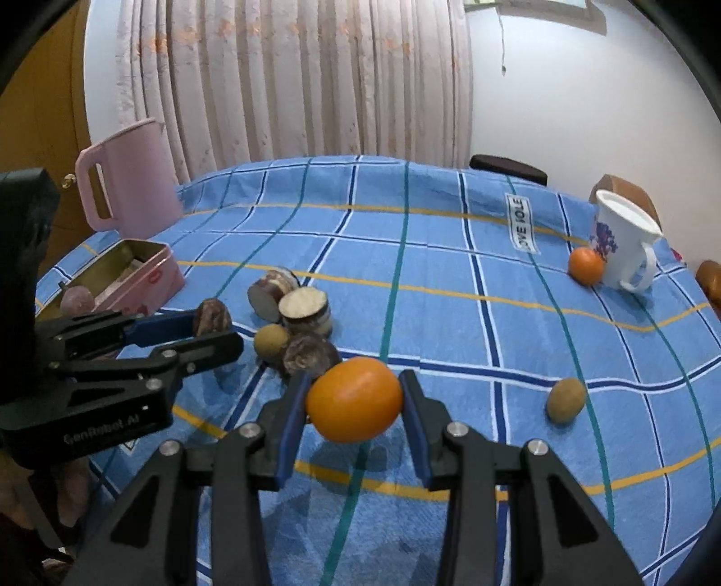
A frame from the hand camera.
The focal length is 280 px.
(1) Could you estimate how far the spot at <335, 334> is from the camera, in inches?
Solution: 7.7 inches, roughly.
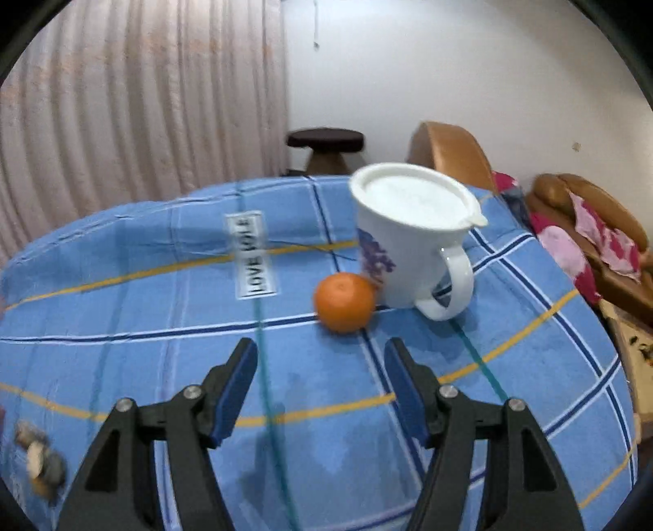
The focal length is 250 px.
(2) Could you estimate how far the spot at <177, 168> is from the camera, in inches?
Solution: 44.8 inches, roughly.
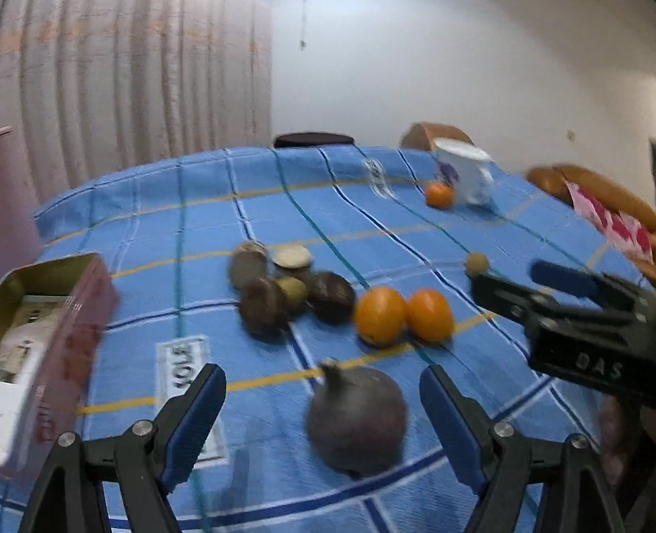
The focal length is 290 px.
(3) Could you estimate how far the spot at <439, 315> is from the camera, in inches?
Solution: 7.3 inches, roughly.
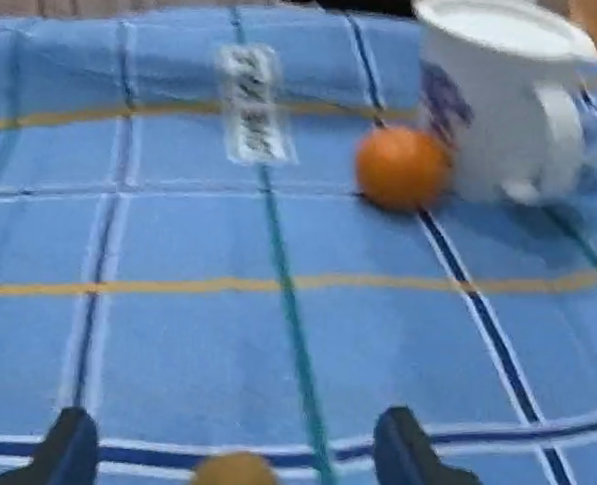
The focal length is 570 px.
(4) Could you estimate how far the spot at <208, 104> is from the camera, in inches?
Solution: 13.5 inches, roughly.
